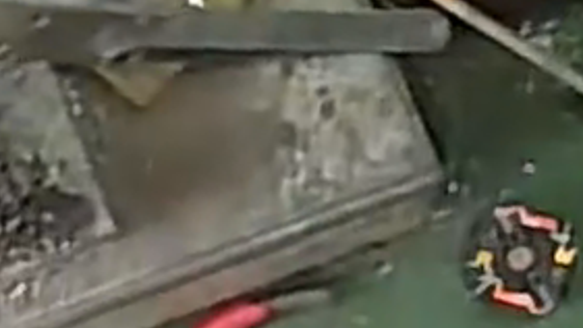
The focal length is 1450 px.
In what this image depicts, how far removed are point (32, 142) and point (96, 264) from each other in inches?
1.34

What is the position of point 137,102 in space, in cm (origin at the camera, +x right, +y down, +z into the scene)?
(-3.9, -1.5, 36.6)

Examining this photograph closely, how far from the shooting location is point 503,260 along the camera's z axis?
0.396m

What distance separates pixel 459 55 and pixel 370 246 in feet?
0.205

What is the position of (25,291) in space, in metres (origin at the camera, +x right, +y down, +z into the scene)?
(-0.065, 0.031, 0.356)

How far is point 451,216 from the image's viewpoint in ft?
1.340

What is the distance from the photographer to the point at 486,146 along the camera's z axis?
415 millimetres

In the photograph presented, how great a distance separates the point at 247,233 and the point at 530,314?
88mm

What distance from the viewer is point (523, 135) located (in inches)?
16.39

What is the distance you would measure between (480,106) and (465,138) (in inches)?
0.40

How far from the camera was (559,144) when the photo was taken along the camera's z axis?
415mm

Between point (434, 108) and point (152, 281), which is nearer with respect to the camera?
point (152, 281)

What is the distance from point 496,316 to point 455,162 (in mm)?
46

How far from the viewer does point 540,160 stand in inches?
16.29

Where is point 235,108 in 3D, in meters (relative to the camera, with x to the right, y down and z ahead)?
(-0.014, -0.014, 0.368)

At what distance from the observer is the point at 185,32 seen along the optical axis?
1.198 feet

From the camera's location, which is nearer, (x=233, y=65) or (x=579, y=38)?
(x=233, y=65)

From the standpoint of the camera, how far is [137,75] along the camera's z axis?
370mm

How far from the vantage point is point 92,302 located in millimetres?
356
